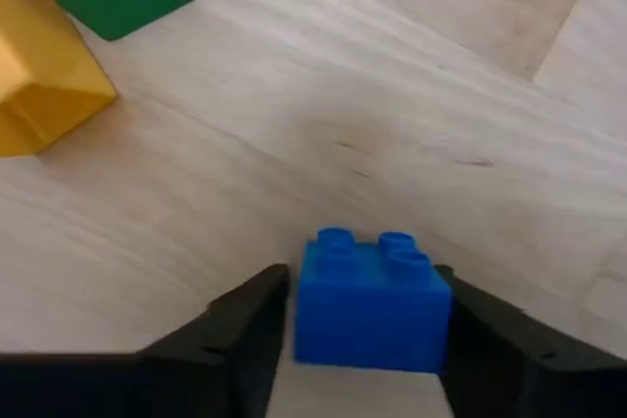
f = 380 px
(1) In an unmirrored copy of the camera image, which side of the blue block at pixel (x=373, y=292) would the yellow block at pixel (x=28, y=83) appear on: right or left?
Solution: Left
(2) Suppose a calibration error shifted a marker from the yellow block at pixel (x=28, y=83) to the blue block at pixel (x=373, y=292). In which direction is the shift, right or left?
Solution: Right
(3) Suppose the planner flips the frame vertically. Which side, right or left, holds the green two-stud block at pixel (x=113, y=17)?
Solution: Left
